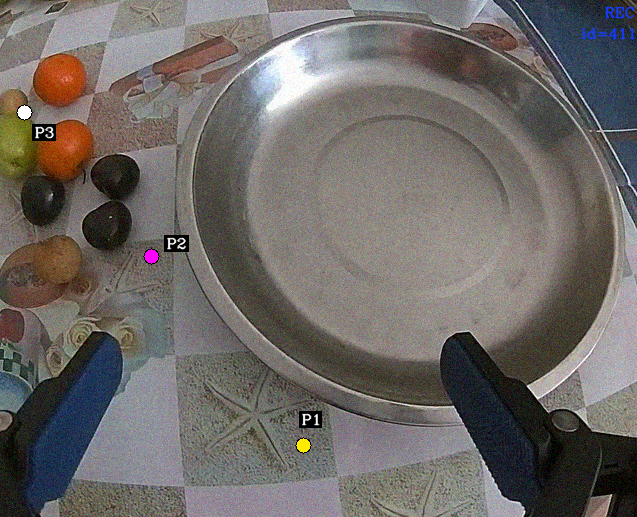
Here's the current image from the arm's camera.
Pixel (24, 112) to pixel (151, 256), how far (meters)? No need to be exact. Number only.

0.17

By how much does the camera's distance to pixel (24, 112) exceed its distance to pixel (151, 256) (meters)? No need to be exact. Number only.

0.03

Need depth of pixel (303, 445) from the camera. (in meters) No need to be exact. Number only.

0.16

